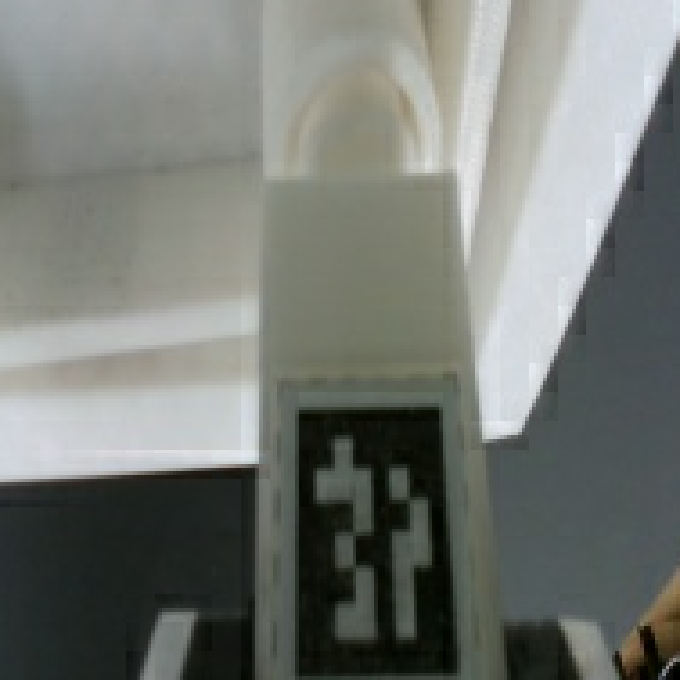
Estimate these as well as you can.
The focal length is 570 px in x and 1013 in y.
What depth would a depth sensor at the camera report for the point at (98,642)?
1) 1028 mm
2) 511 mm
3) 127 mm
4) 255 mm
Answer: 4) 255 mm
Can you tell me which is farther away, the point at (541,304) or the point at (1,649)?
1) the point at (541,304)
2) the point at (1,649)
Answer: 2) the point at (1,649)
Order the point at (174,289) and the point at (8,548) by distance to the camera: which is closest?
1) the point at (174,289)
2) the point at (8,548)
Answer: 1) the point at (174,289)
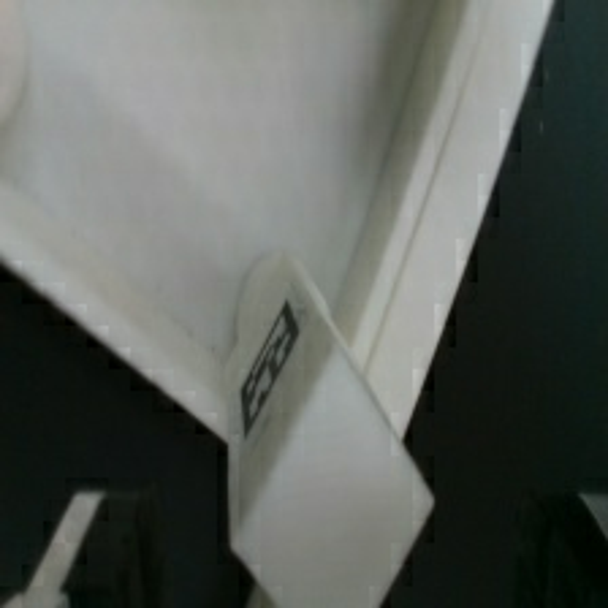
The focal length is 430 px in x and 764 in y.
What depth would a depth sensor at the camera report for the point at (286,400)?
1) 92 mm
2) 45 mm
3) 22 mm
Answer: 1) 92 mm
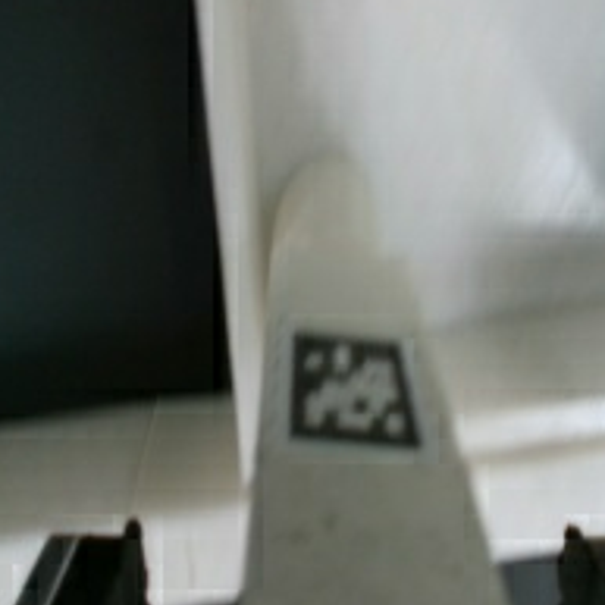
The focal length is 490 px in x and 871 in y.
What depth would a depth sensor at the camera report for the point at (86,10)?
1) 130 mm
2) 33 mm
3) 65 mm
Answer: 1) 130 mm
